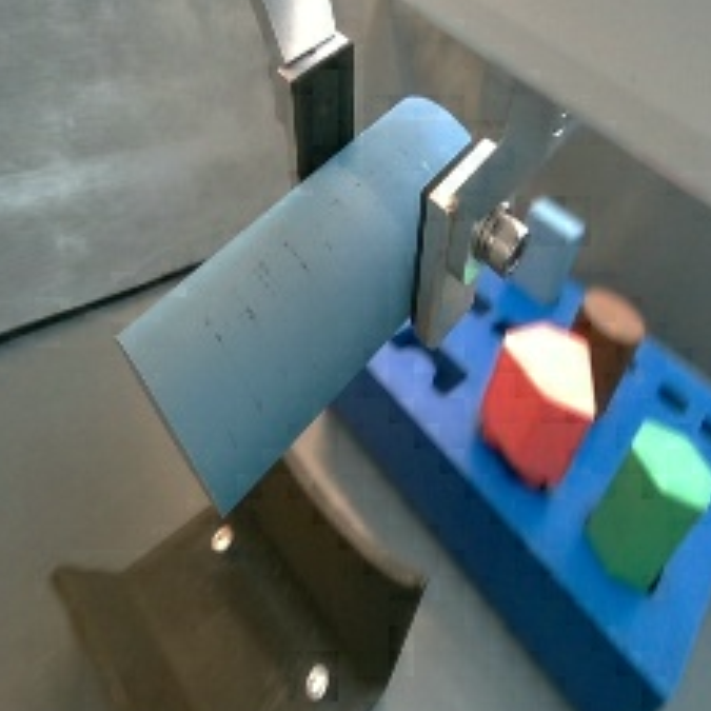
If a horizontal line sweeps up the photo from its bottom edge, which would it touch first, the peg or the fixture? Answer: the fixture
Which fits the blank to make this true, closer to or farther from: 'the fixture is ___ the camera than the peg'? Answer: farther from
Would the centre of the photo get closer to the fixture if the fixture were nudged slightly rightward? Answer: yes
